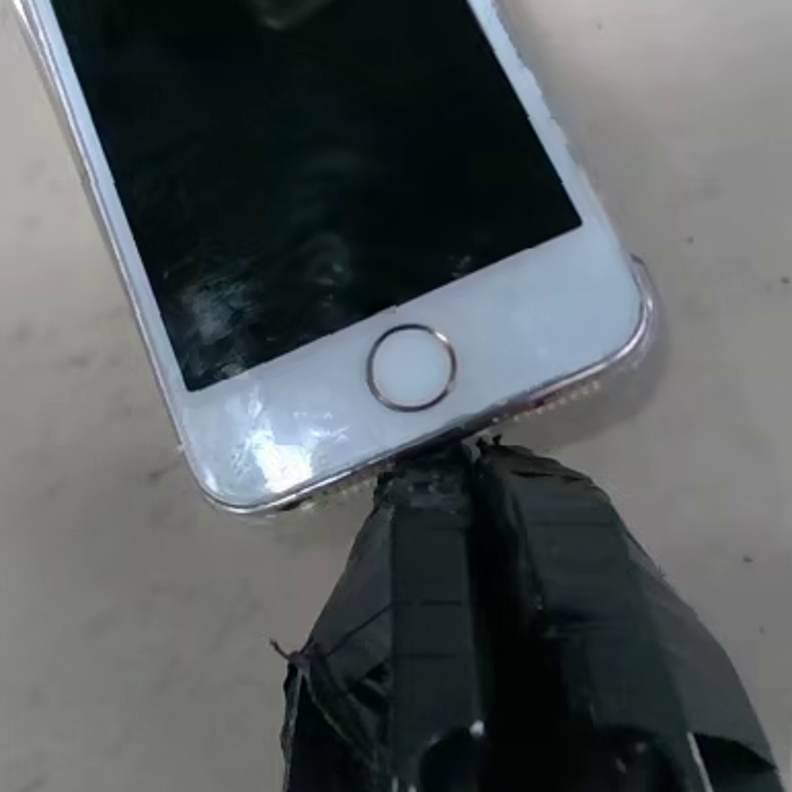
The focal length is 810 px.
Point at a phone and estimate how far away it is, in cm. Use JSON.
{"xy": [370, 257], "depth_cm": 10.1}
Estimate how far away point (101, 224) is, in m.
0.109
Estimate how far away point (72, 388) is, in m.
0.116
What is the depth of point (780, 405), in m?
0.105
